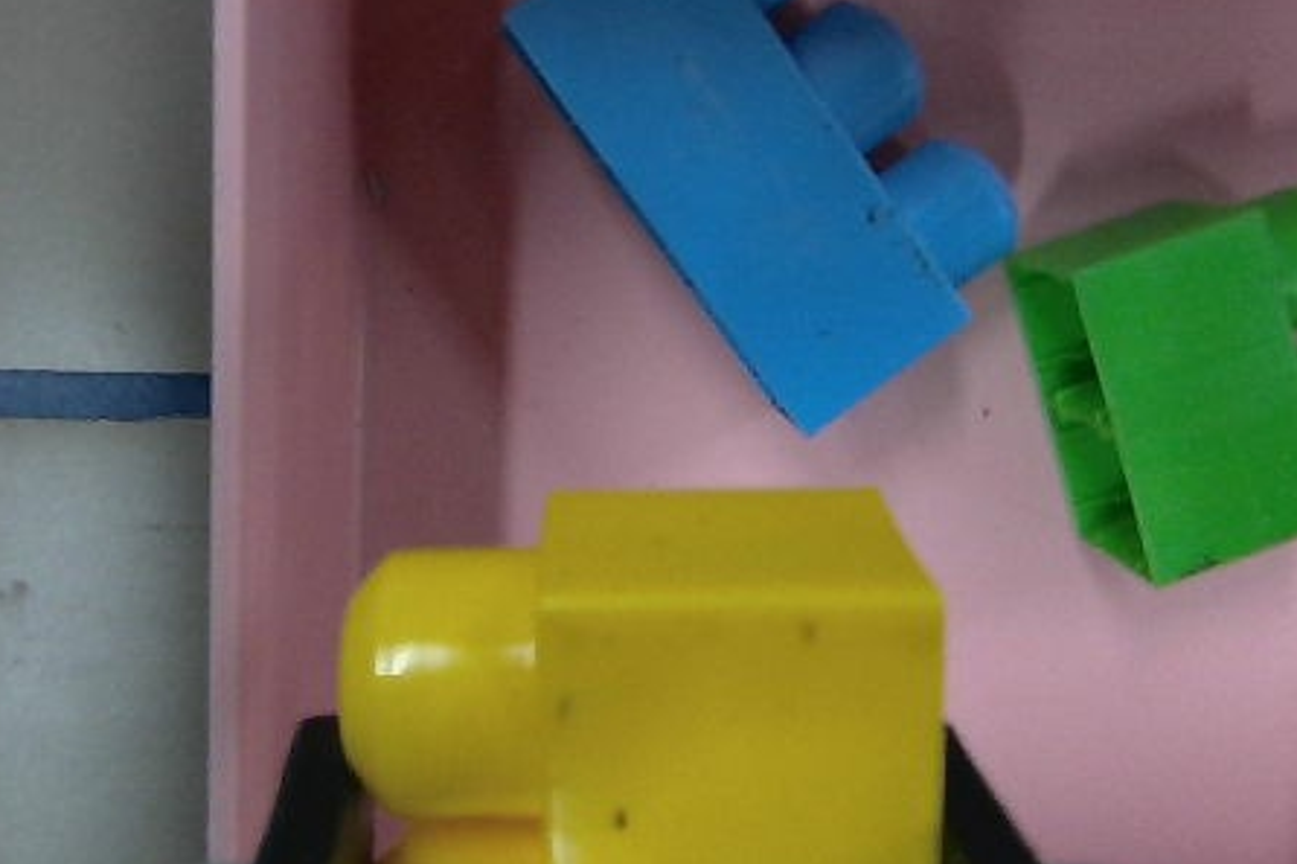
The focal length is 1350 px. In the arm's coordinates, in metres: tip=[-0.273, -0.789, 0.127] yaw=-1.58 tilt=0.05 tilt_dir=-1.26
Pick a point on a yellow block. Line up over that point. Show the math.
Yellow block: pixel (719, 725)
Where the gripper would land: (641, 777)
Offset right in the picture ≈ 0.004 m
Offset up in the picture ≈ 0.021 m
Picture right, in the arm's axes = (cos(yaw), sin(yaw)) = (cos(-1.58), sin(-1.58)) = (-0.009, -1.000)
Picture up, in the arm's axes = (-sin(yaw), cos(yaw)) = (1.000, -0.009)
Move = offset right · picture right + offset up · picture up = 0.004 · (-0.009, -1.000) + 0.021 · (1.000, -0.009) = (0.021, -0.004) m
Target = tip + move = (-0.273, -0.789) + (0.021, -0.004) = (-0.252, -0.793) m
Length of the move = √(0.021² + (-0.004)²) = 0.021 m
Lined up before moving (within 0.02 m)? 0.021 ≥ 0.02, so no
